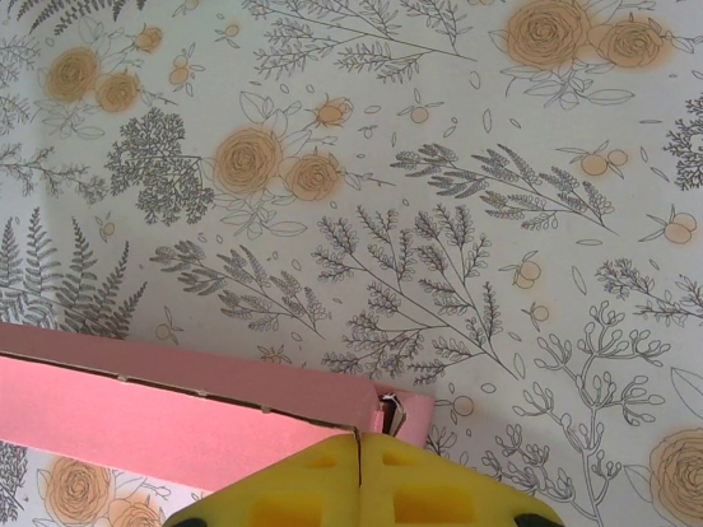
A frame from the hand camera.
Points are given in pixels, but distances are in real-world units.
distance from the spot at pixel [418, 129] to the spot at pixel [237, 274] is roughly 12.2 centimeters
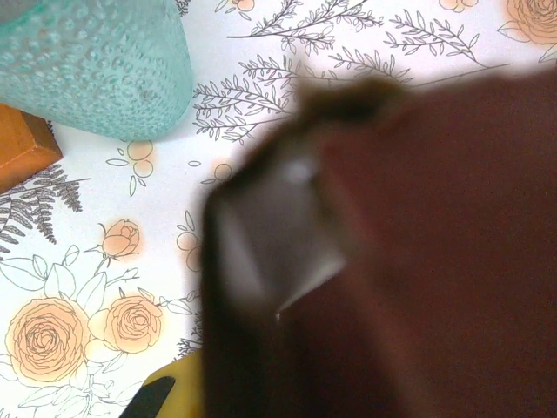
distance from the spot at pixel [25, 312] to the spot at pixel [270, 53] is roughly 17.2 centimeters
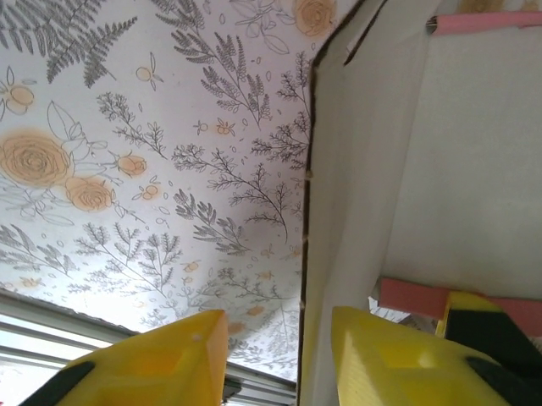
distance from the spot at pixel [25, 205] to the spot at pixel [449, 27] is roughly 28.9 centimeters
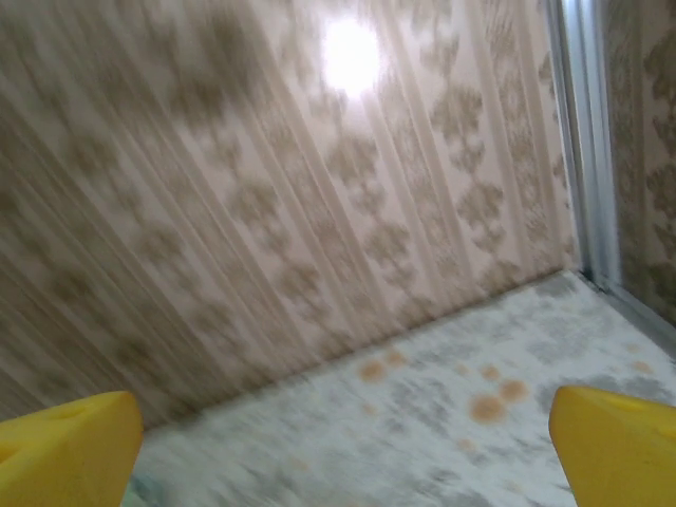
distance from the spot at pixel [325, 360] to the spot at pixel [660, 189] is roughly 50.9 centimeters
